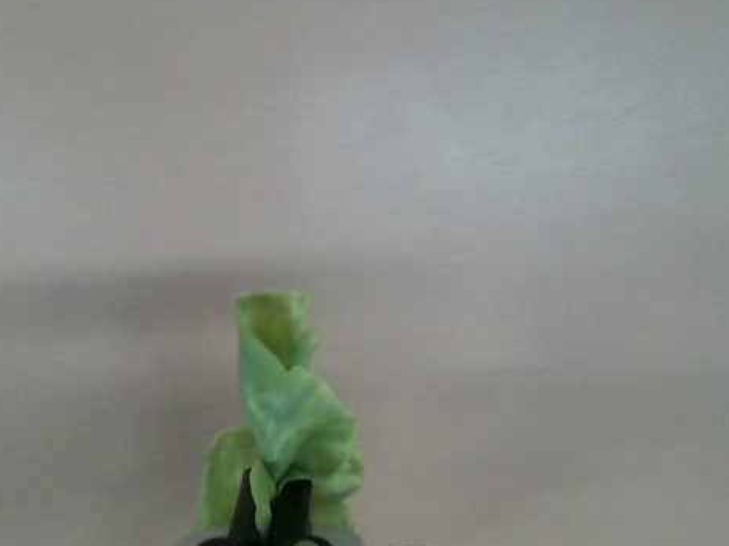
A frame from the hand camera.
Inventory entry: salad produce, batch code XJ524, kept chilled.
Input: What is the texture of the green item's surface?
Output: It looks wrinkled and folded, with a slight sheen.
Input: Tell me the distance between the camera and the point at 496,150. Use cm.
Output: 24.2 cm
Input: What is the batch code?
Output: XJ524
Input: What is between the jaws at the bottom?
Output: A green leaf, likely lettuce.
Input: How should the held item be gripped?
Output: Gently, to avoid crushing it.
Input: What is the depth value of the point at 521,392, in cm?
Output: 25.3 cm
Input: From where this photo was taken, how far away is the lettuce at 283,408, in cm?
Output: 14.9 cm
